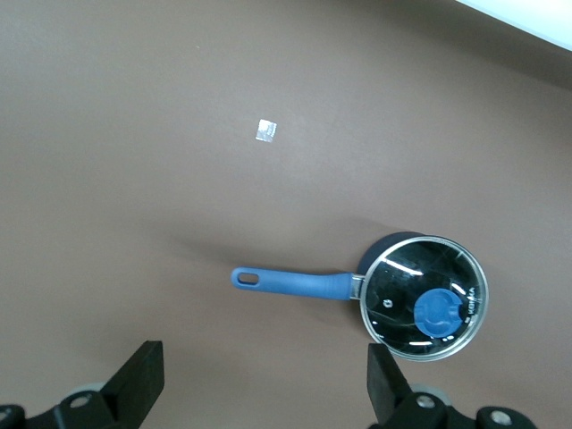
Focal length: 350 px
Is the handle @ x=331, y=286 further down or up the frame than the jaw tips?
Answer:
Up.
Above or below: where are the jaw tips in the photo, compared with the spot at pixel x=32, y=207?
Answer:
Below.
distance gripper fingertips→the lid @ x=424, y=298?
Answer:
0.306m.
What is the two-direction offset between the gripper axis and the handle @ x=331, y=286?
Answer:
Right by 0.065m / down by 0.052m.
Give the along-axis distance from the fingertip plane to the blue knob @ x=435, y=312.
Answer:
0.250m.
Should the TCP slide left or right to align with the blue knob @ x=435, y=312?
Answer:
Right.
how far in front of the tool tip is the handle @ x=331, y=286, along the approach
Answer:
0.285m.
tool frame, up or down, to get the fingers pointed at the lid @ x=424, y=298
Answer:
Down.
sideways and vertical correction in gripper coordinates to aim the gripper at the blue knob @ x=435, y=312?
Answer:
Right by 0.189m / down by 0.074m.
